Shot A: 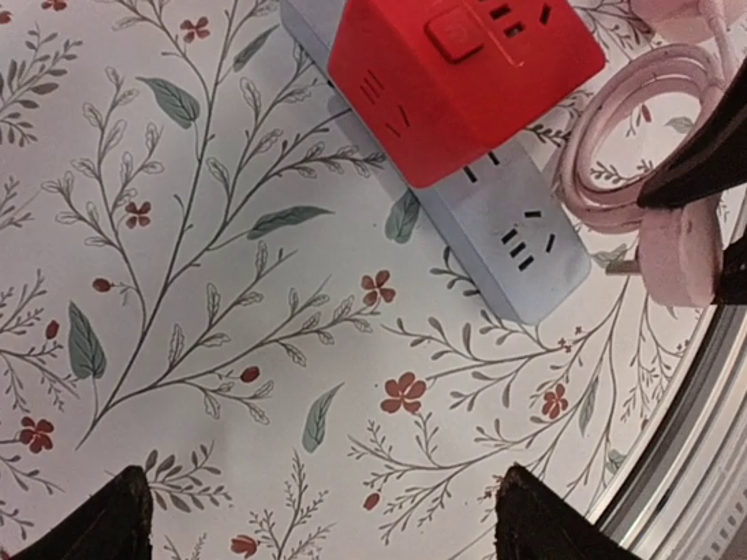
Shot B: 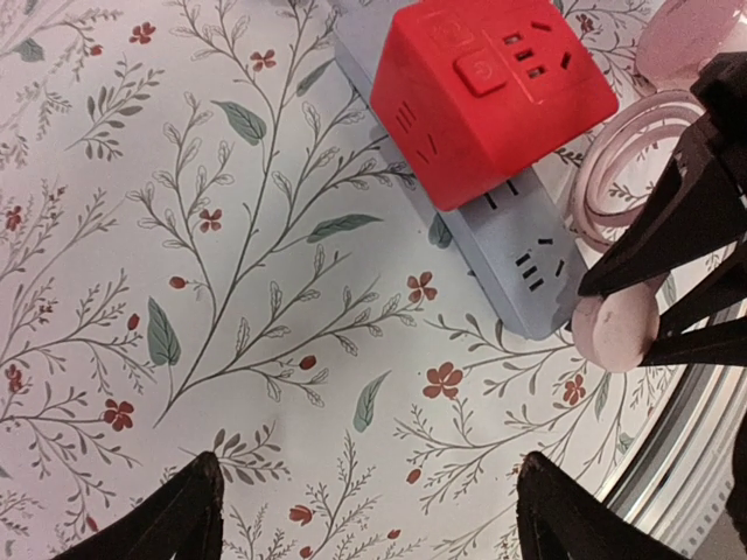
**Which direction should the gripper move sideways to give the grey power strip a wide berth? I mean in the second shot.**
left

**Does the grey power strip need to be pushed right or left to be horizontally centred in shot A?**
left

